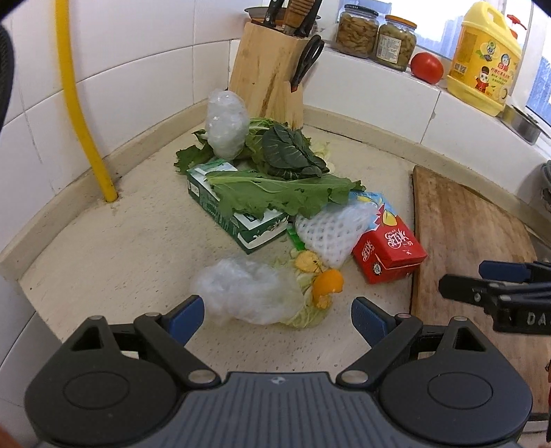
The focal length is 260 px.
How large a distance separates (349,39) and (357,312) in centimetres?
51.2

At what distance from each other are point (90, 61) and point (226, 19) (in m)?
0.33

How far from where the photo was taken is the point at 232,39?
479 mm

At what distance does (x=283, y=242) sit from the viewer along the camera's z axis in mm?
289

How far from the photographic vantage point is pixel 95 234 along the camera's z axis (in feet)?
0.89

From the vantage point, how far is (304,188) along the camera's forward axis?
0.859 ft

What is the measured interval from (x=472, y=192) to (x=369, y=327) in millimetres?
453

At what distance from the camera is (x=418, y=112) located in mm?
424

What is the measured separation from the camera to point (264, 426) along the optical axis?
0.135ft

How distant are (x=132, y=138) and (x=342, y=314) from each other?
0.40 metres

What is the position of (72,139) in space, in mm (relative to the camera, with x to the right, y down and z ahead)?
(-267, -116, 251)

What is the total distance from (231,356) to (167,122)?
394 mm

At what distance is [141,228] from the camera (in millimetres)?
287

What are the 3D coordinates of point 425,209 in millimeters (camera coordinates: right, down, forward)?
(214, -23, 328)

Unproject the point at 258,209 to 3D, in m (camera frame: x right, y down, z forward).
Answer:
(-0.016, -0.014, 0.251)

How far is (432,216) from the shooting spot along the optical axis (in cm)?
31.9

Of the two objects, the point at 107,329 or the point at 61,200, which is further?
the point at 61,200

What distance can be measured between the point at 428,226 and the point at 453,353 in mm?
290

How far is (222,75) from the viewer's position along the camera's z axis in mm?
514

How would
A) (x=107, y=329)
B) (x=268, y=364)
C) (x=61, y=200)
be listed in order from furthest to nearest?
(x=61, y=200), (x=268, y=364), (x=107, y=329)

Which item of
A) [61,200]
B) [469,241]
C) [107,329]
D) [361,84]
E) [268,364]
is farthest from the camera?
[361,84]

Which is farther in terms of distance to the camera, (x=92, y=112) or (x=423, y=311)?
(x=92, y=112)
